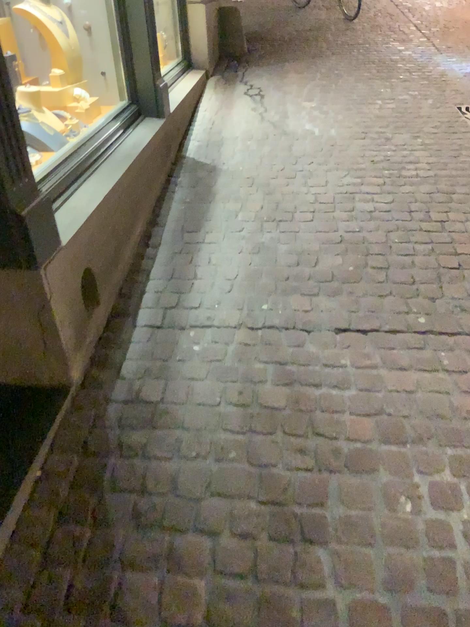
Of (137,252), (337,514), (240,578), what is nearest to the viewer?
(240,578)

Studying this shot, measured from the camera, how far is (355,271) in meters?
2.28

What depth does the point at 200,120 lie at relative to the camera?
398 cm

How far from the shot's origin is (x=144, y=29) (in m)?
3.01

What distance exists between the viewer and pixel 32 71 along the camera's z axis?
10.1ft

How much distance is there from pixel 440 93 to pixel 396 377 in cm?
344

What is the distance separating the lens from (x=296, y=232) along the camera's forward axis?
2562 mm

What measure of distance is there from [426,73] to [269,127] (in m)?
1.97

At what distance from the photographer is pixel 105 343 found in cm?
200

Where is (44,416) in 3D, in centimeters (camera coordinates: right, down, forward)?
(-60, 34, 164)

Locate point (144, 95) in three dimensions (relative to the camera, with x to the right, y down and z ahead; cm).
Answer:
(-53, -125, 309)

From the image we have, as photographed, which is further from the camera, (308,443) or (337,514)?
(308,443)

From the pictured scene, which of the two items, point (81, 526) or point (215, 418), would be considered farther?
point (215, 418)

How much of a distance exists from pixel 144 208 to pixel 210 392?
4.28 ft

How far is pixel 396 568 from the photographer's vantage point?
124 cm

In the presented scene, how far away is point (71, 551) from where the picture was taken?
1.32 m

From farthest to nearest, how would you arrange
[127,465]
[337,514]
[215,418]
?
[215,418] → [127,465] → [337,514]

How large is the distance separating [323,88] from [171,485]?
13.1 ft

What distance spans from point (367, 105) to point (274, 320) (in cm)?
279

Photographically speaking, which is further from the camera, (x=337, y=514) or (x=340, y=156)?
(x=340, y=156)

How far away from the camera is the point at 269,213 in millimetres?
2736

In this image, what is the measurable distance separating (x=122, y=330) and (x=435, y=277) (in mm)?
1319

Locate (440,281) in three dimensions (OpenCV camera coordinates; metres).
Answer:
(0.86, -0.10, 2.18)
